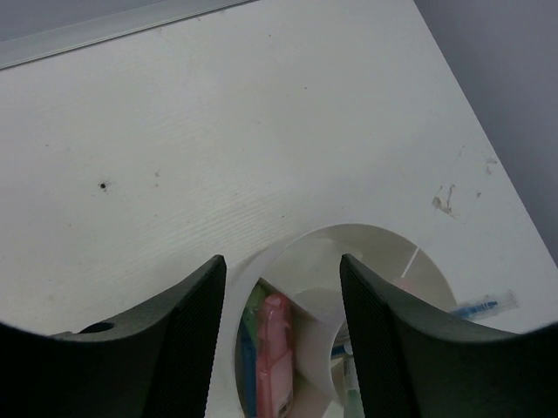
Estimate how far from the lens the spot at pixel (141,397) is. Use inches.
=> Roughly 2.5 in.
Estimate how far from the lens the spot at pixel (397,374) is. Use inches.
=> Roughly 3.0 in.
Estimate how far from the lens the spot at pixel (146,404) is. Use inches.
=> Roughly 2.7 in.
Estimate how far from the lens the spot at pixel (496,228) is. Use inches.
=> Roughly 14.1 in.
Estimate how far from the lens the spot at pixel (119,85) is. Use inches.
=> Roughly 10.7 in.
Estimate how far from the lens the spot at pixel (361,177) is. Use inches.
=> Roughly 12.7 in.
